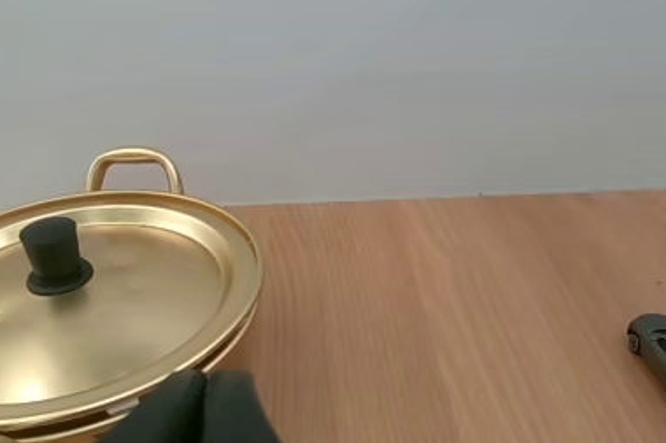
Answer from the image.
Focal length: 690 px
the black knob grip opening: 0.020 metres
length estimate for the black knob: 0.031 metres
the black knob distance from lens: 0.272 metres
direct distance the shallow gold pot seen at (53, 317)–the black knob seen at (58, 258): 0.024 metres
